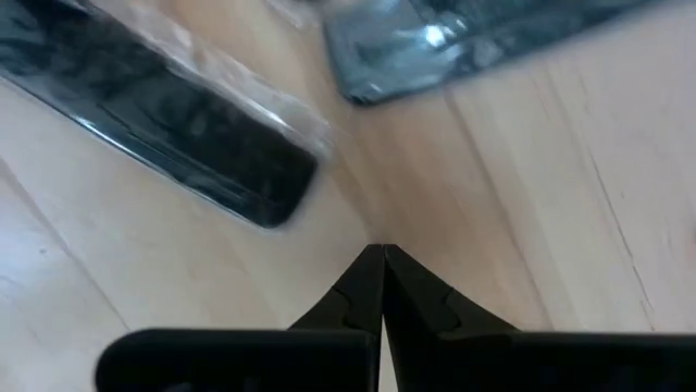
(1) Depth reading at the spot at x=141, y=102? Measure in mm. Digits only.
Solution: 95
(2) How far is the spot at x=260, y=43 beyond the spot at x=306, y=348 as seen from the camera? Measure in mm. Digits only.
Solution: 58
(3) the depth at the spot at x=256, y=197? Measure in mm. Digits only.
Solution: 101
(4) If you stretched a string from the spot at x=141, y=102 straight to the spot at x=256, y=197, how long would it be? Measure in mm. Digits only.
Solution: 40
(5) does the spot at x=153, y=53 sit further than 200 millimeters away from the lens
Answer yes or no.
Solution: no
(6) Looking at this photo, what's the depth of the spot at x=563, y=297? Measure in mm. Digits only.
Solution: 107
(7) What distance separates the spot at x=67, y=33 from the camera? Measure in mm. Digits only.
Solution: 91
